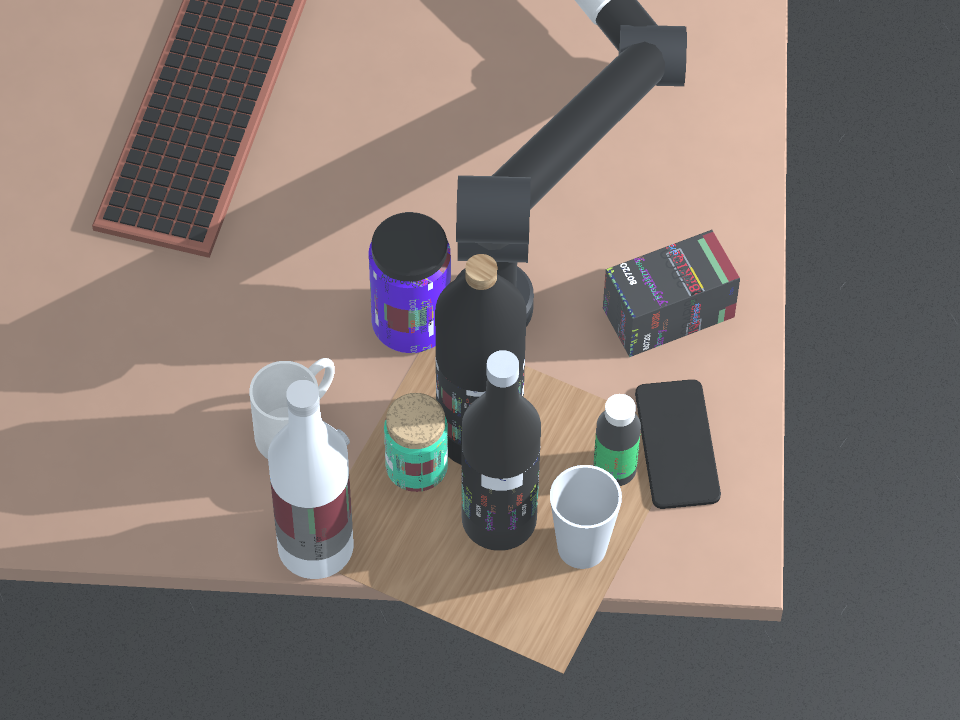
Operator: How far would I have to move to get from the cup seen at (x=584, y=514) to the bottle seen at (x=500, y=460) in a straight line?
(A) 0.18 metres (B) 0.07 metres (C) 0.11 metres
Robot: (A)
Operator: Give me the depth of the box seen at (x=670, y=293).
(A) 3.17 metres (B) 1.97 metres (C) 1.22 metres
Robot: (A)
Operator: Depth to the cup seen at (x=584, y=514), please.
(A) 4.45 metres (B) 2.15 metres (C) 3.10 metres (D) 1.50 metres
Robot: (C)
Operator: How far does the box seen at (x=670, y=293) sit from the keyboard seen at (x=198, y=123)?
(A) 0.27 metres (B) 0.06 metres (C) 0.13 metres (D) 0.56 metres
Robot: (D)
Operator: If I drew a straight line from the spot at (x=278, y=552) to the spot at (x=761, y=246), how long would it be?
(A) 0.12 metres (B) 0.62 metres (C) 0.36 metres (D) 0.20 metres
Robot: (B)
